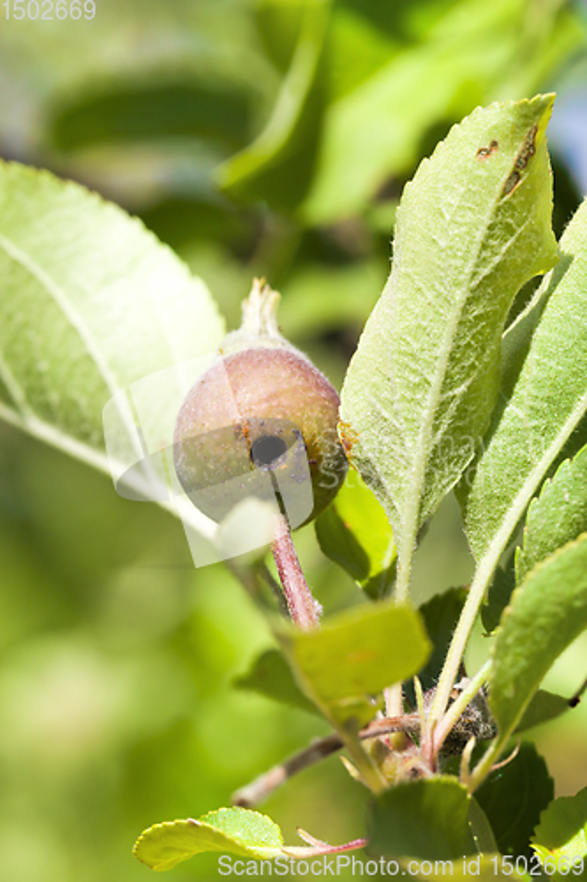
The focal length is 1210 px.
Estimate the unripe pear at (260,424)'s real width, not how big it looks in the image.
2.0 centimeters

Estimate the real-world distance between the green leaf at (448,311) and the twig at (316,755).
5.3 centimeters

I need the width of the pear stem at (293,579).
0.3 centimeters

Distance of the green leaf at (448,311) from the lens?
14.3 centimeters

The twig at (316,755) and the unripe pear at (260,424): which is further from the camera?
the unripe pear

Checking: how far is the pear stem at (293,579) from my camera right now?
14.2 centimeters

